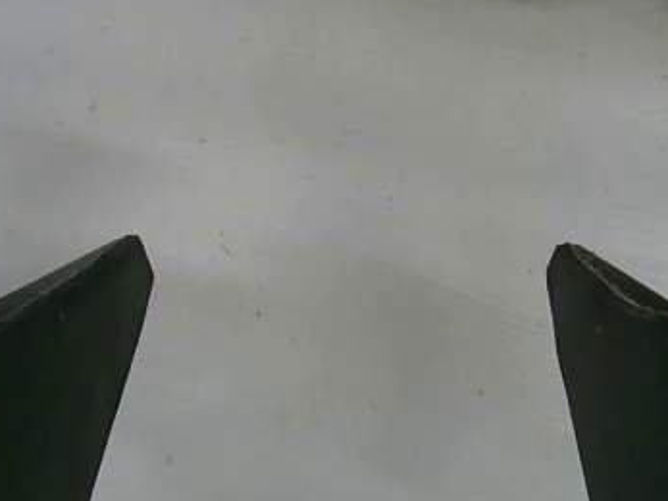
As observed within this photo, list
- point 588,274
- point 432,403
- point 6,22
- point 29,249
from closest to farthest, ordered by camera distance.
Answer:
point 588,274, point 432,403, point 29,249, point 6,22

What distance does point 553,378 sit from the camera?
10.83 inches

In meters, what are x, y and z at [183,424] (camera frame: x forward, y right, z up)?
(0.312, -0.060, -0.069)

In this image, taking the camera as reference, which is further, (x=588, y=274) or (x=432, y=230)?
(x=432, y=230)

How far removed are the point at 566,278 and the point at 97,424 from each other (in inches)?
3.45

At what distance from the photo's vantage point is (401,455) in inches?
11.15

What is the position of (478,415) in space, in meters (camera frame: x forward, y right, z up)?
(0.279, 0.053, -0.060)

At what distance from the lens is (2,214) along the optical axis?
0.372 meters

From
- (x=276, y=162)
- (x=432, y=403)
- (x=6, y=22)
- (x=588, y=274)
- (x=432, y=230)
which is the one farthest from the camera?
(x=6, y=22)

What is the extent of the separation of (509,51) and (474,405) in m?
0.150

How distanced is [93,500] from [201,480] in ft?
0.153

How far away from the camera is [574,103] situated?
0.303 m

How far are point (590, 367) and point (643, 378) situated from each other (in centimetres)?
2.5

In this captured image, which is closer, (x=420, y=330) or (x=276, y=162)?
(x=420, y=330)

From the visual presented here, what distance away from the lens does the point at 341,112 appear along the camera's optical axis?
1.096ft

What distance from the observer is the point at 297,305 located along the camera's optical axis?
31.3cm

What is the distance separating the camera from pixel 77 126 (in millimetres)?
376

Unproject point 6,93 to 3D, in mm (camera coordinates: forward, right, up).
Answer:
(397, -171, 82)

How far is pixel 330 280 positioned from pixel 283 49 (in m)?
0.118

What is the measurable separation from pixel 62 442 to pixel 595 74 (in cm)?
25.9

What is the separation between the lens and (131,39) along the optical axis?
1.257 ft

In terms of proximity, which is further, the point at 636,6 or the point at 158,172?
the point at 158,172

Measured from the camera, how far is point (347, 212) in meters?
0.319
